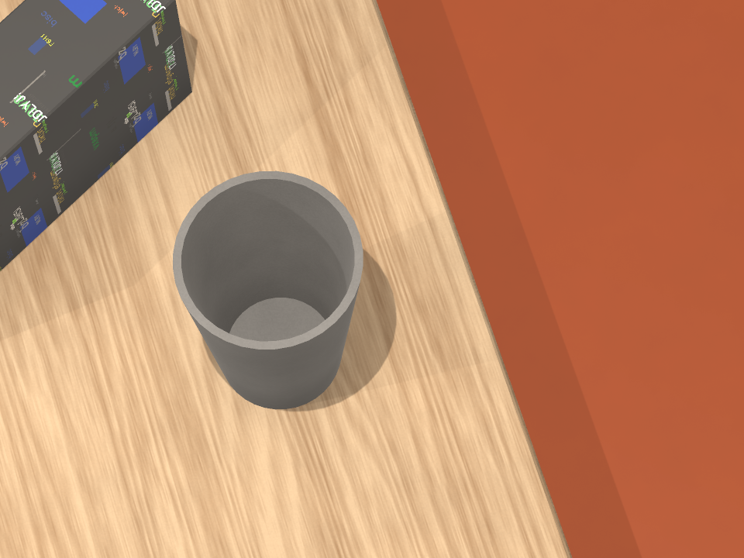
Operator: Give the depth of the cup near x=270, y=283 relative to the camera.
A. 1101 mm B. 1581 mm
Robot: A. 1101 mm
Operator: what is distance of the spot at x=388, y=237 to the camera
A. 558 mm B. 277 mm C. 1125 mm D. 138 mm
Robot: C. 1125 mm
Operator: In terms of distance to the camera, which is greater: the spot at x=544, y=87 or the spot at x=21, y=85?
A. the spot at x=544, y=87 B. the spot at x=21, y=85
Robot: A. the spot at x=544, y=87
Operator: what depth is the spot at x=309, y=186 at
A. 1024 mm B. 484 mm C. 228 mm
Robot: A. 1024 mm
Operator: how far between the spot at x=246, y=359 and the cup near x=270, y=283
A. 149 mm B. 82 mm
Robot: B. 82 mm
